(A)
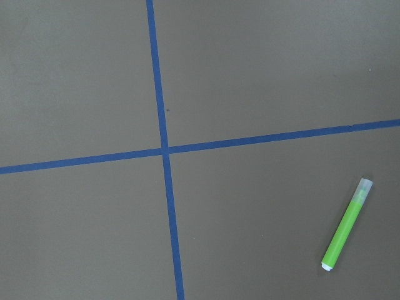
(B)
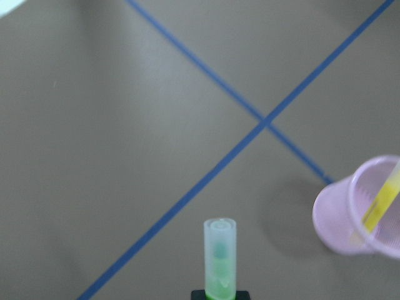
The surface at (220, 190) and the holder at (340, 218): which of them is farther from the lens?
The surface at (220, 190) is farther.

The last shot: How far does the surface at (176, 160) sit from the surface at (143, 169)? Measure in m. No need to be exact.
About 0.04 metres apart.

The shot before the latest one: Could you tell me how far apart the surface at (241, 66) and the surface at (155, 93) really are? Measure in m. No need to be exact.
They're about 0.13 metres apart.

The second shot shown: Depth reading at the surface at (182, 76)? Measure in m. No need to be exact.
The camera is 0.42 metres from the surface at (182, 76).

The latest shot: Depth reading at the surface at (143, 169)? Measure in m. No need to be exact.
I'd estimate 0.38 metres.

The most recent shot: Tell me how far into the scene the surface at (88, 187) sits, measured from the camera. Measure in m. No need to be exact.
Approximately 0.37 metres.

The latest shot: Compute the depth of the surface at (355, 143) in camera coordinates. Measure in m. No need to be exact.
Its depth is about 0.40 metres.

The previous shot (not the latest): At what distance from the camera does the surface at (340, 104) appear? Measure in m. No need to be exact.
Depth: 0.42 metres.

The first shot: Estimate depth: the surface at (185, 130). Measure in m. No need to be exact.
Depth: 0.43 metres.

